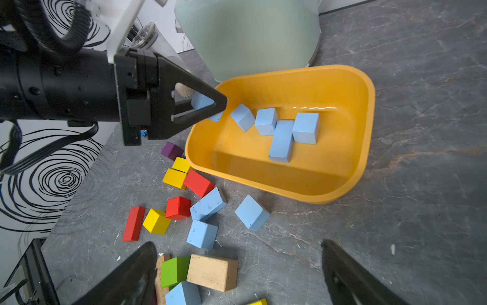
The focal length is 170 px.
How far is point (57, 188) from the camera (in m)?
0.568
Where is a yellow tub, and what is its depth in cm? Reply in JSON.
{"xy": [342, 87], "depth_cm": 22.1}
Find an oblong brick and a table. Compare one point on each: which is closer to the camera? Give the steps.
Oblong brick: pixel (281, 140), depth ~ 25.5 cm
Table: pixel (394, 211), depth ~ 18.0 cm
Comparison: 18.0 < 25.5
Closer to the camera: table
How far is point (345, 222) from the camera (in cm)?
19.5
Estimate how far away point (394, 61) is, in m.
0.246
